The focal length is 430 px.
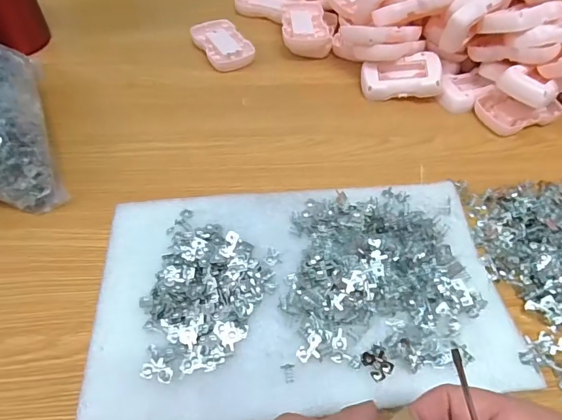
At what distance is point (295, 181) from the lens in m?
0.414

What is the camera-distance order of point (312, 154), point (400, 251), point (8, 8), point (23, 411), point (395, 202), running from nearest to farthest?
point (23, 411)
point (400, 251)
point (395, 202)
point (312, 154)
point (8, 8)

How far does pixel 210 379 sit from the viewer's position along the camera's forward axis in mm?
290

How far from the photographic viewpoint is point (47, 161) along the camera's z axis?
0.384m

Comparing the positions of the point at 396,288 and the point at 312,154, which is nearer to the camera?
the point at 396,288

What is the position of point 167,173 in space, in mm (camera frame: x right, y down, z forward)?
(-109, -36, 417)

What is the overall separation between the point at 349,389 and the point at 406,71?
36.7 cm

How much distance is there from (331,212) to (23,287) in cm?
25.8

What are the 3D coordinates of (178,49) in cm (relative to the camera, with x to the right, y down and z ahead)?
(-13.0, -20.4, 54.7)

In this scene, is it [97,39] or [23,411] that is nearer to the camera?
[23,411]

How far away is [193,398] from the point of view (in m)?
0.283

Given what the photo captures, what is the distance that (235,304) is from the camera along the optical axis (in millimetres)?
319

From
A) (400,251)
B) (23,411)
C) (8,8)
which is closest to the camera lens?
(23,411)

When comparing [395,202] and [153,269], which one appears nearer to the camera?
[153,269]

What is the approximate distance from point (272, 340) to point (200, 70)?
351 millimetres

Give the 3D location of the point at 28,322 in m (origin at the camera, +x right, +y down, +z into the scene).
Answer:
(-0.191, 0.085, 0.326)

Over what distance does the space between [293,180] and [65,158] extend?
0.222 metres

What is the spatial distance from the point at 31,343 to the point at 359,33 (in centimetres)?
42.6

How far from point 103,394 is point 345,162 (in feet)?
0.953

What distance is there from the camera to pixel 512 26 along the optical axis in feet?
1.452

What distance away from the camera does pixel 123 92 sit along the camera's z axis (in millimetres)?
503

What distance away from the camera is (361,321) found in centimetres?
31.5

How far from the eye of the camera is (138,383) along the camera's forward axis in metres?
0.286
